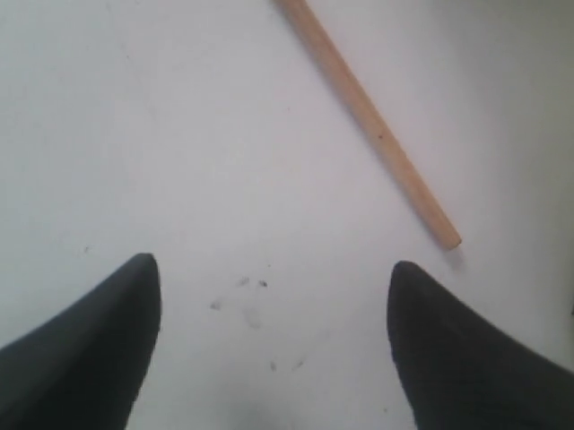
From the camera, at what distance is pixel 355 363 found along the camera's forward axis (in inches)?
7.03

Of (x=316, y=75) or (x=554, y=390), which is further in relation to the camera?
(x=316, y=75)

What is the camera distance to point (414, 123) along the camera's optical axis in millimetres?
176

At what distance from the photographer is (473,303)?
0.19 m

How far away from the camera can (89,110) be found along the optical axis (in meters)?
0.15

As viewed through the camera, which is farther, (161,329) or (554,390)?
(161,329)

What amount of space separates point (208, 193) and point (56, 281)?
59mm

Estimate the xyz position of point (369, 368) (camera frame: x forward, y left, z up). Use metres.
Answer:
(0.180, -0.034, -0.070)

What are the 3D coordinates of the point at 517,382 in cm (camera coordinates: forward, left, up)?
(6.6, -3.5, -2.8)

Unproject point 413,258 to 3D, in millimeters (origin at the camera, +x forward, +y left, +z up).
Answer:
(180, -52, -25)

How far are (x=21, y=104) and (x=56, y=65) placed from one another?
0.056 ft

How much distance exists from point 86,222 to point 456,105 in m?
0.15

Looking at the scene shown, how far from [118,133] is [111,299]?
3.12 inches

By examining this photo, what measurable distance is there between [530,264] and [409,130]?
0.08 meters

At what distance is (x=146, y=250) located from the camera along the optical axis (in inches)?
6.22

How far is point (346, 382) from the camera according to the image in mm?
178

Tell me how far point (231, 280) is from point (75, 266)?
5.4 centimetres

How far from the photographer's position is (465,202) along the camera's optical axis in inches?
7.21

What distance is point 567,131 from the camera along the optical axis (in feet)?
0.62

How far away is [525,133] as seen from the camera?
0.19m
